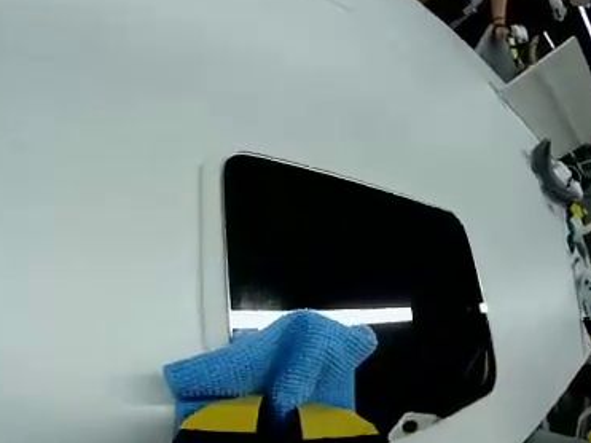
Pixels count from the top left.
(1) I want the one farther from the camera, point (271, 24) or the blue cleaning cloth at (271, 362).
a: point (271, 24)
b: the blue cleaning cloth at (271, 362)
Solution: a
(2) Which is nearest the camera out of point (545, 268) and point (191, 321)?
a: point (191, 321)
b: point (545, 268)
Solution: a
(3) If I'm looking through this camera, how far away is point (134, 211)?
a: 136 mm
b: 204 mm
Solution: a
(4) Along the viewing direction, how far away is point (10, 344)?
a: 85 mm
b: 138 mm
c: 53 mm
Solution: a
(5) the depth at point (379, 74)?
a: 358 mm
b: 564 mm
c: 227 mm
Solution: a
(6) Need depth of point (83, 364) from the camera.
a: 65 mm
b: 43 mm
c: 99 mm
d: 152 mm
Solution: c
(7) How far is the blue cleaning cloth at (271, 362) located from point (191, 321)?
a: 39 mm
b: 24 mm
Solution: a
